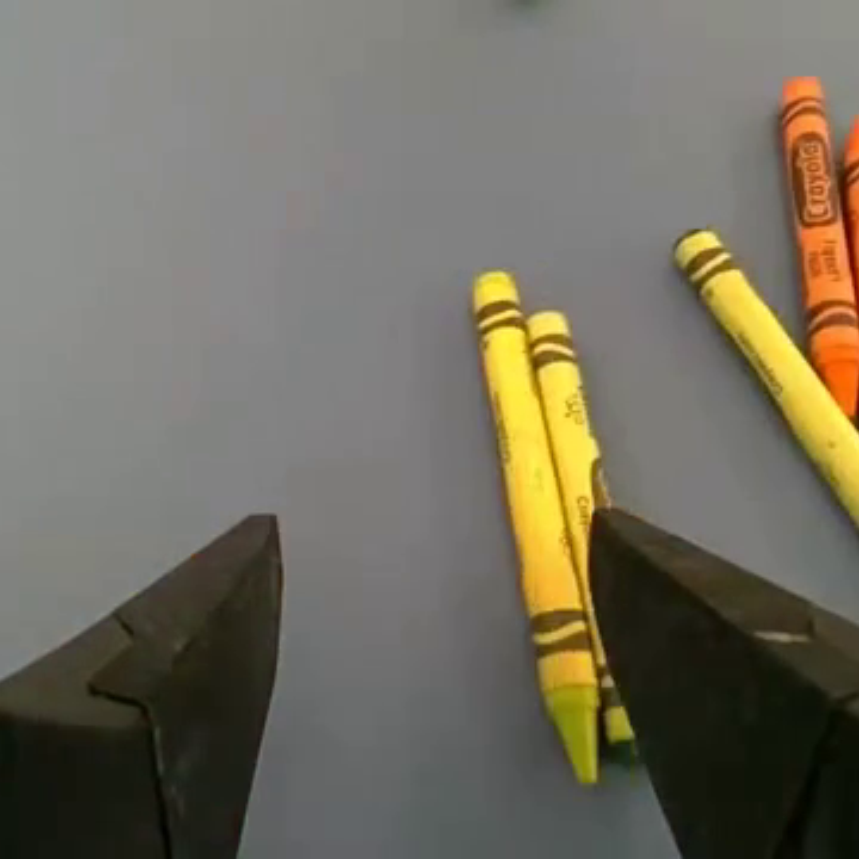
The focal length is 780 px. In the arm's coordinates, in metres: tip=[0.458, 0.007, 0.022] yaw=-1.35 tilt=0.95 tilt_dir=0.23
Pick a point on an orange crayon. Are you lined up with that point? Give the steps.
Orange crayon: pixel (831, 320)
Going straight down, the gripper lands at: (424, 619)
Offset right in the picture ~ 0.080 m
Offset up in the picture ~ 0.055 m
Picture right, in the arm's axes = (cos(yaw), sin(yaw)) = (cos(-1.35), sin(-1.35)) = (0.219, -0.976)
Picture up, in the arm's axes = (-sin(yaw), cos(yaw)) = (0.976, 0.219)
Move = offset right * picture right + offset up * picture up = 0.080 * (0.219, -0.976) + 0.055 * (0.976, 0.219) = (0.071, -0.066) m
New position = tip + move = (0.458, 0.007) + (0.071, -0.066) = (0.529, -0.059) m
Length of the move = sqrt(0.071**2 + (-0.066)**2) = 0.097 m
Lined up (within 0.02 m)? 0.097 >= 0.02, so no
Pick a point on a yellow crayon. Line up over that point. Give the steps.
Yellow crayon: pixel (571, 433)
Going straight down, the gripper lands at: (424, 619)
Offset right in the picture ~ 0.026 m
Offset up in the picture ~ 0.030 m
Picture right, in the arm's axes = (cos(yaw), sin(yaw)) = (cos(-1.35), sin(-1.35)) = (0.219, -0.976)
Picture up, in the arm's axes = (-sin(yaw), cos(yaw)) = (0.976, 0.219)
Move = offset right * picture right + offset up * picture up = 0.026 * (0.219, -0.976) + 0.030 * (0.976, 0.219) = (0.035, -0.019) m
New position = tip + move = (0.458, 0.007) + (0.035, -0.019) = (0.493, -0.012) m
Length of the move = sqrt(0.035**2 + (-0.019)**2) = 0.040 m
Lined up already (within 0.02 m)? 0.040 >= 0.02, so no
